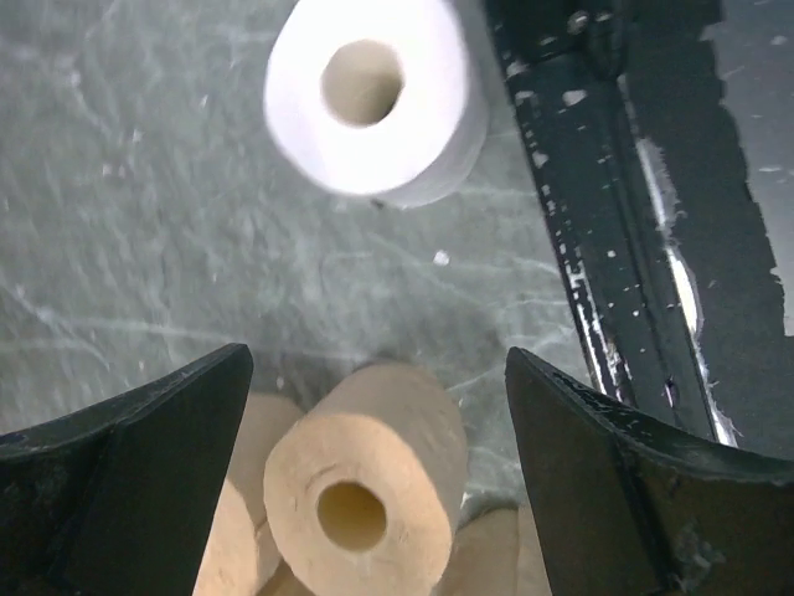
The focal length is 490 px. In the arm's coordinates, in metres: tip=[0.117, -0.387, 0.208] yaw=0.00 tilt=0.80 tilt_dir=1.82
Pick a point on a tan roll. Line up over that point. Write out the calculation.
Tan roll: at (365, 478)
Where the gripper would land: (471, 301)
Error right in the picture ~ -0.042 m
Error up in the picture ~ -0.084 m
Picture right, in the arm's axes = (cos(yaw), sin(yaw)) = (cos(0.00), sin(0.00)) = (1.000, 0.000)
Picture up, in the arm's axes = (-sin(yaw), cos(yaw)) = (0.000, 1.000)
Move = error right * picture right + error up * picture up = -0.042 * (1.000, 0.000) + (-0.084) * (0.000, 1.000) = (-0.042, -0.084) m
Goal = tip + move = (0.117, -0.387) + (-0.042, -0.084) = (0.075, -0.471) m
Length of the move = sqrt((-0.042)**2 + (-0.084)**2) = 0.094 m
Lined up to begin with (within 0.02 m)? 0.094 >= 0.02, so no
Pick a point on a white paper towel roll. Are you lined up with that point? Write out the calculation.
White paper towel roll: at (398, 108)
Where the gripper would land: (471, 301)
Error right in the picture ~ -0.024 m
Error up in the picture ~ 0.102 m
Picture right, in the arm's axes = (cos(yaw), sin(yaw)) = (cos(0.00), sin(0.00)) = (1.000, 0.000)
Picture up, in the arm's axes = (-sin(yaw), cos(yaw)) = (0.000, 1.000)
Move = error right * picture right + error up * picture up = -0.024 * (1.000, 0.000) + 0.102 * (0.000, 1.000) = (-0.024, 0.102) m
Goal = tip + move = (0.117, -0.387) + (-0.024, 0.102) = (0.093, -0.285) m
Length of the move = sqrt((-0.024)**2 + 0.102**2) = 0.105 m
Lined up (within 0.02 m)? 0.105 >= 0.02, so no
